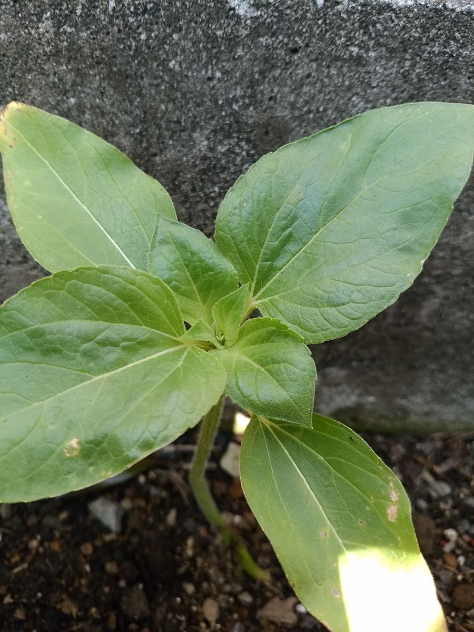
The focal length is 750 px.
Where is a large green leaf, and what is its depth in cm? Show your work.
Location: (269, 371)
Edge pixels: (240, 328), (309, 425)
Apparent span = √((309 − 240)² + (425 − 328)²) = 119 px
Physical span ≈ 3.8 cm
Distance = focal length × physical span ÷ apparent span = 750 × 3.8 ÷ 119 = 23.9 cm
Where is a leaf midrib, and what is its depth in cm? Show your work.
Location: (329, 221)
Edge pixels: (252, 301), (424, 114)
Apparent span = √((424 − 252)² + (301 − 114)²) = 254 px
Physical span ≈ 9.3 cm
Distance = focal length × physical span ÷ apparent span = 750 × 9.3 ÷ 254 = 27.5 cm
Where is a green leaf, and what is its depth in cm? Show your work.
Location: (190, 268)
Edge pixels: (159, 218), (211, 323)
Apparent span = √((211 − 159)² + (323 − 218)²) = 117 px
Physical span ≈ 4.0 cm
Distance = focal length × physical span ÷ apparent span = 750 × 4.0 ÷ 117 = 25.6 cm
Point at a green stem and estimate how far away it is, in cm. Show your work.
Location: (207, 496)
Edge pixels: (202, 418), (252, 576)
Apparent span = √((252 − 202)² + (576 − 418)²) = 166 px
Physical span ≈ 7.7 cm
Distance = focal length × physical span ÷ apparent span = 750 × 7.7 ÷ 166 = 34.8 cm
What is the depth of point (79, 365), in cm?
23.4
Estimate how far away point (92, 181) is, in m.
0.276
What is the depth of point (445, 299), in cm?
35.9
